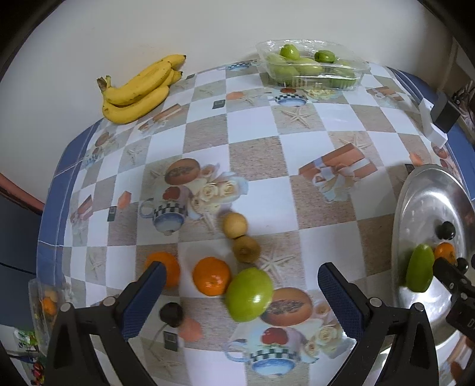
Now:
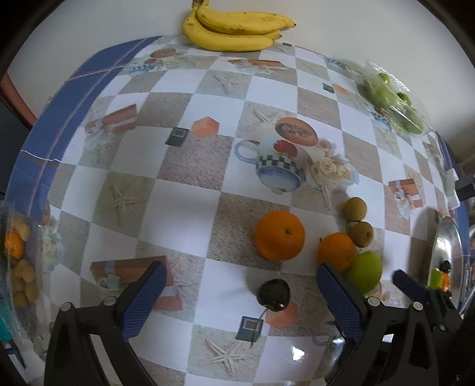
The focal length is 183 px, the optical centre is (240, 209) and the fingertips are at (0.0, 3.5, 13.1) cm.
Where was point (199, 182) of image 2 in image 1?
[125, 242]
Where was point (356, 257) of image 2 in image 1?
[235, 277]
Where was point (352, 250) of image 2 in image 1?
[226, 271]
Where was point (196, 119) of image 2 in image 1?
[119, 195]
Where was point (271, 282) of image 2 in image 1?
[165, 305]
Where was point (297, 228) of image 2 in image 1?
[168, 263]
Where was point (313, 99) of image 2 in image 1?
[199, 127]
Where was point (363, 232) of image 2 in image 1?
[238, 249]
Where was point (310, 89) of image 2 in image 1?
[197, 119]
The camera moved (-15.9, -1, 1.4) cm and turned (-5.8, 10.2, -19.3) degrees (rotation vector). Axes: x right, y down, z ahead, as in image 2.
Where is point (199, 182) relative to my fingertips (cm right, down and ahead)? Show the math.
Match in image 1: (125, 242)
Lens distortion: too large to triangulate
Depth ≈ 16.9 cm
Right of the camera = (x - centre x) * depth / focal length = (199 - 240) * 16.9 / 183 = -3.8 cm
Down from the camera = (y - centre y) * depth / focal length = (182 - 209) * 16.9 / 183 = -2.5 cm
From the fingertips = (right, down, depth) - fingertips = (-3.8, -2.5, 16.9) - (0.0, 3.5, 13.1) = (-3.8, -6.0, 3.8) cm
Would closing now pinch that exact spot? no
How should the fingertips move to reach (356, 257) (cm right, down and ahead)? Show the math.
Match in image 1: (235, 277)
Lens distortion: too large to triangulate
Depth ≈ 14.2 cm
Right of the camera ≈ 10.8 cm
Down from the camera ≈ 4.5 cm
From the fingertips = (right, down, depth) - fingertips = (10.8, 4.5, 14.2) - (0.0, 3.5, 13.1) = (10.8, 1.0, 1.1) cm
Would closing now pinch that exact spot? no
